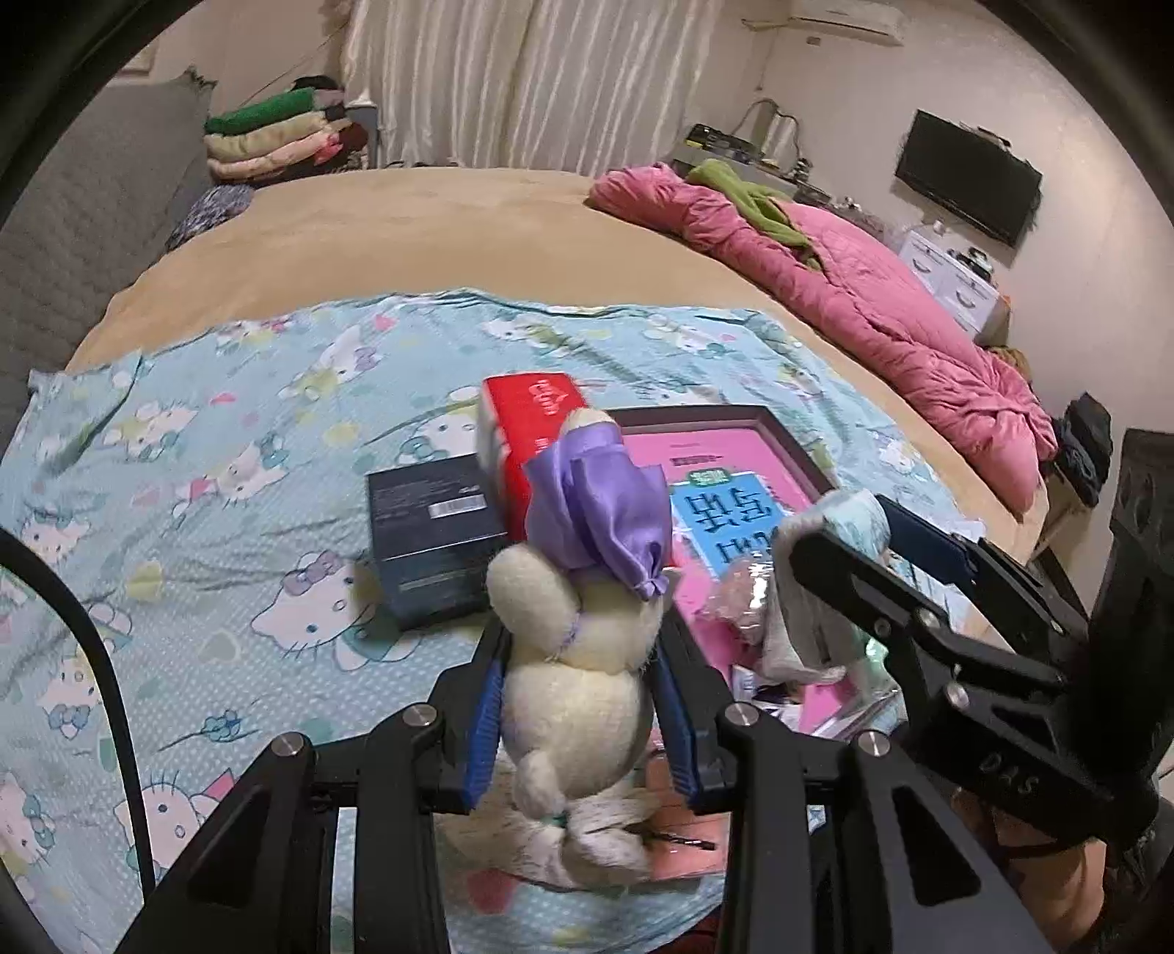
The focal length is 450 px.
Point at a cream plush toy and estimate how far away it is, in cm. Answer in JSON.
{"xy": [580, 594], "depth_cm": 10.0}
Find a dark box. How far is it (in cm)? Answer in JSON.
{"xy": [438, 531], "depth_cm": 23.7}
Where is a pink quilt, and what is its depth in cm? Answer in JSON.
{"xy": [866, 303], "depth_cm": 75.1}
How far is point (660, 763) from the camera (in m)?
0.216
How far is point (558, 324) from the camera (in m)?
0.542
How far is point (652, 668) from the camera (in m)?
0.102
